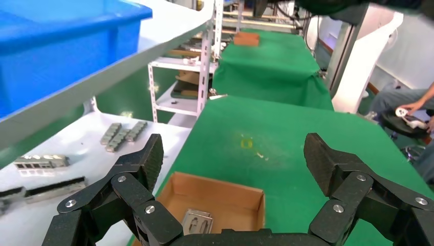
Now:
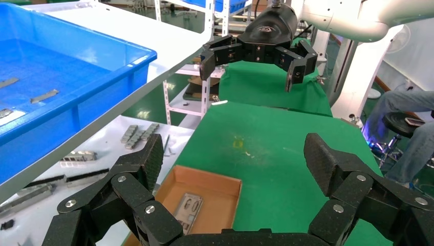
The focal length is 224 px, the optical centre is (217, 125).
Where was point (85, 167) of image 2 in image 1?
[54, 175]
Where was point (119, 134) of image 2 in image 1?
[98, 133]
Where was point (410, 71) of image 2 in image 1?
[397, 70]
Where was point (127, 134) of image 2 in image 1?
[109, 133]
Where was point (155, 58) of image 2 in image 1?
[150, 15]
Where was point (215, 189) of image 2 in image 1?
[227, 203]
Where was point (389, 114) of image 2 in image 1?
[386, 112]
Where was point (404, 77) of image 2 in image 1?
[391, 76]
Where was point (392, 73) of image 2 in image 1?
[379, 72]
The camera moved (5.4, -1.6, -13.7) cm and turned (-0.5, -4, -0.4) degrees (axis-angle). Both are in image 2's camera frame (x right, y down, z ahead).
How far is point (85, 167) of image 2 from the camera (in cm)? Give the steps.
Same point in image 1: (54, 175)
Lens distortion: small
Without the rotation = (54, 175) rotated by (0.5, 4, 0.4) degrees = (77, 170)
Shift in x = 77 − 85 = -8 px, too small to triangulate
Estimated depth ≈ 77.4 cm
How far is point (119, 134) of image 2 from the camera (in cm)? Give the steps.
Same point in image 1: (98, 133)
Lens distortion: small
Without the rotation = (98, 133) rotated by (0.5, 4, 0.4) degrees = (117, 130)
Shift in y = 130 − 134 = -4 px, too small to triangulate
Estimated depth ≈ 94.2 cm
